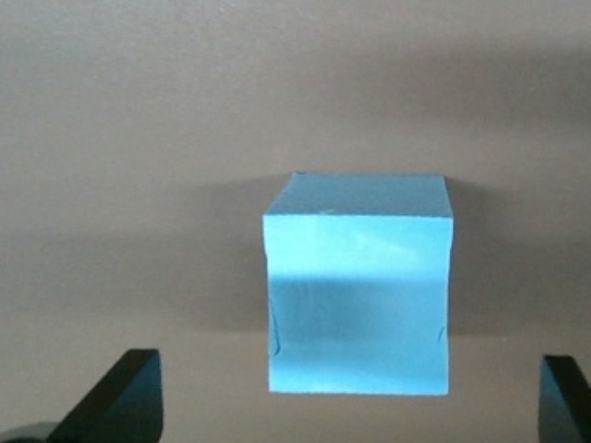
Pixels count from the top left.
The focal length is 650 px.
Input: Estimate the distance from the fingertips to the blue block at [356, 243]. (in m) Just the number.
Output: 0.050
